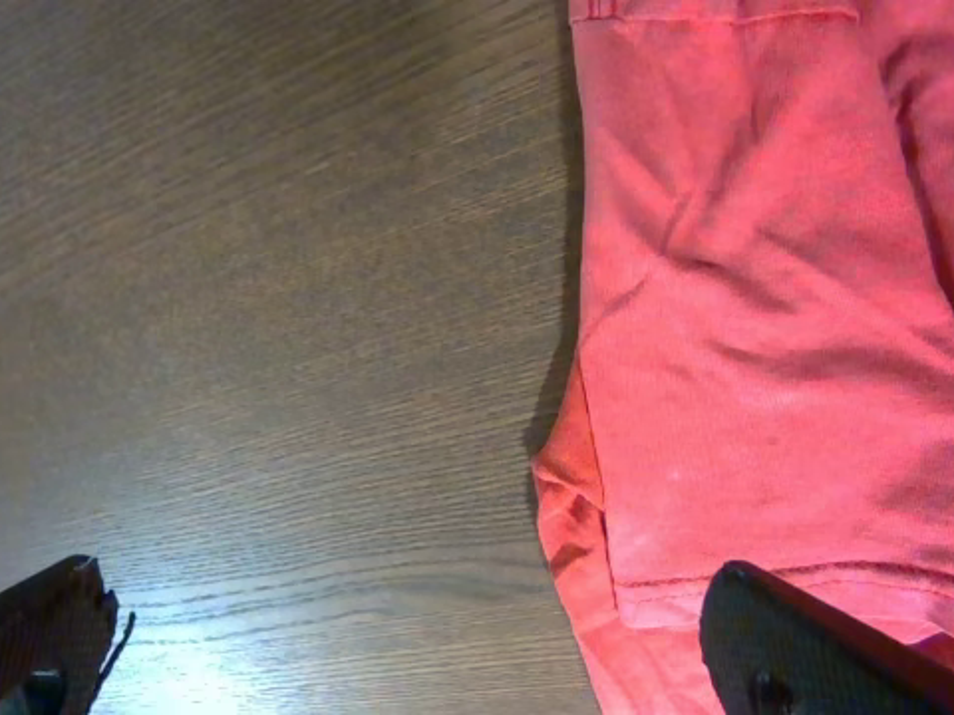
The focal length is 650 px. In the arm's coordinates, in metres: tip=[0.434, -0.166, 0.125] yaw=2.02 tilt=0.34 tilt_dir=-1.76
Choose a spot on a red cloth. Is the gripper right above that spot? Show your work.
Red cloth: pixel (801, 429)
Spot straight below the gripper: (513, 372)
Offset right in the image ≈ 0.087 m
Offset up in the image ≈ -0.010 m
Image right, in the arm's axes = (cos(yaw), sin(yaw)) = (cos(2.02), sin(2.02)) = (-0.434, 0.901)
Image up, in the arm's axes = (-sin(yaw), cos(yaw)) = (-0.901, -0.434)
Move = offset right × image right + offset up × image up = 0.087 × (-0.434, 0.901) + (-0.010) × (-0.901, -0.434) = (-0.029, 0.083) m
New position = tip + move = (0.434, -0.166) + (-0.029, 0.083) = (0.405, -0.083) m
Length of the move = √((-0.029)² + 0.083²) = 0.088 m
Lined up (within 0.02 m)? 0.088 ≥ 0.02, so no
